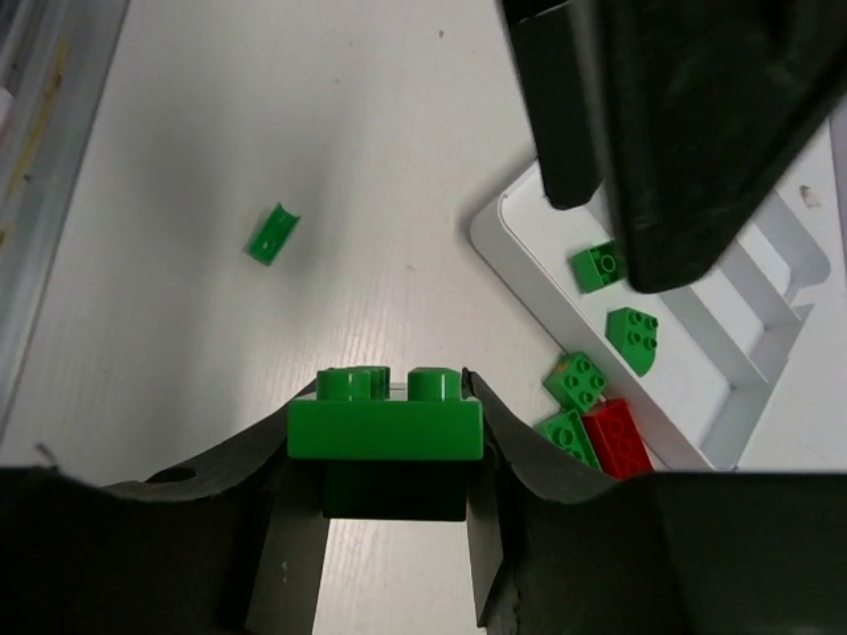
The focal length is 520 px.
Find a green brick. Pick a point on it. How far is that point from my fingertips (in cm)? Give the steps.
Where the fingertips would meet: pixel (401, 383), depth ~ 14.9 cm
Green brick: pixel (425, 422), depth ~ 8.4 cm
Forward = object depth - fingertip depth = 8.4 - 14.9 = -6.5 cm
Right of the fingertips ~ 0.7 cm
Down from the fingertips ~ -0.1 cm
Straight-line distance = sqrt(forward**2 + right**2 + down**2) = sqrt((-6.5)**2 + 0.7**2 + (-0.1)**2) = 6.5 cm
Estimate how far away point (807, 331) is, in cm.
50.8
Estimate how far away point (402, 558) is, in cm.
31.7
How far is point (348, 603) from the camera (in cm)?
30.0
